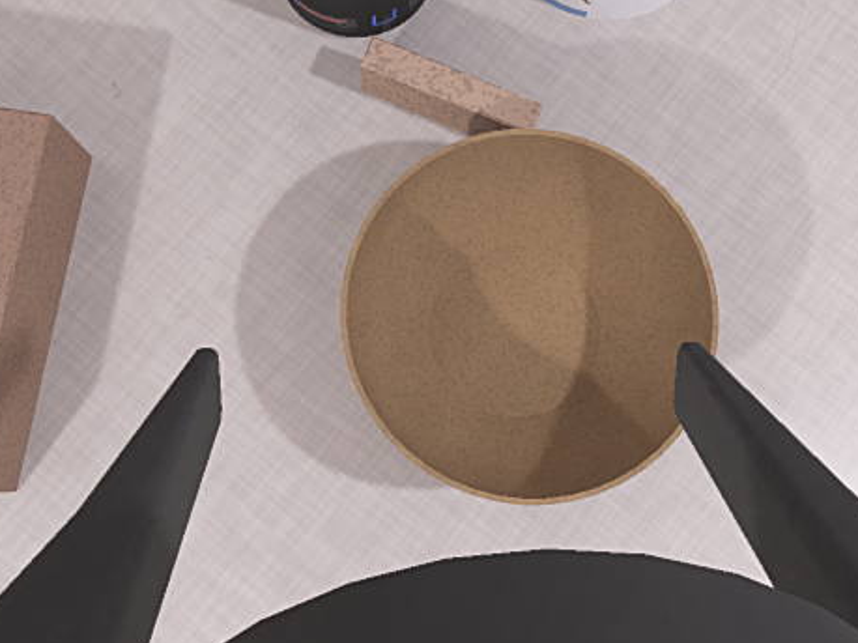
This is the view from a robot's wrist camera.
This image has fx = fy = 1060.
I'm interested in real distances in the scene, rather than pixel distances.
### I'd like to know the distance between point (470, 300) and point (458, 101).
6.2 cm

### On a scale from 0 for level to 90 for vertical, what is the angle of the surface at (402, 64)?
0°

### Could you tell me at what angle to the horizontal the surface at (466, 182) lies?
63°

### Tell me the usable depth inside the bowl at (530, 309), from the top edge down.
4.3 cm

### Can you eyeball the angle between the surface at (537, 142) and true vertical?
7°

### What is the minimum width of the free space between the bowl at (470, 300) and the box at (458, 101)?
0.9 cm

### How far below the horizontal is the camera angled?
82°

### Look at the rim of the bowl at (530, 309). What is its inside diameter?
10.1 cm

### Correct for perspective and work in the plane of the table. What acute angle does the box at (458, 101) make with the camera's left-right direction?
23°

